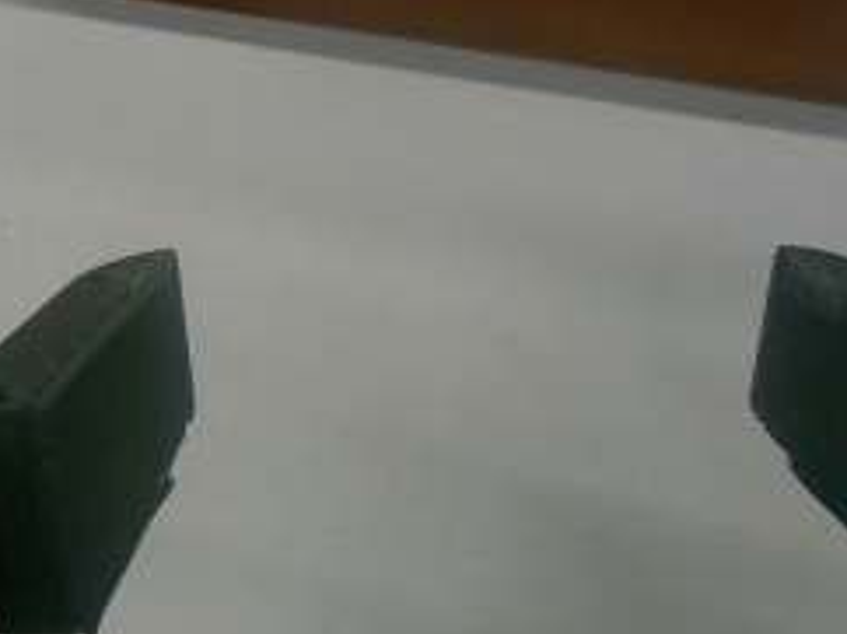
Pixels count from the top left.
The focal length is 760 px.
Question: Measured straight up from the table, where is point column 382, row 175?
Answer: 0.0 in

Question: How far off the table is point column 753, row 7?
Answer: 1.0 in

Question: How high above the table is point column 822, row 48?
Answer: 0.7 in

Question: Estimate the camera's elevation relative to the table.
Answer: 5.3 in

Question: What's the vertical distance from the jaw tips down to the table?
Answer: 1.5 in

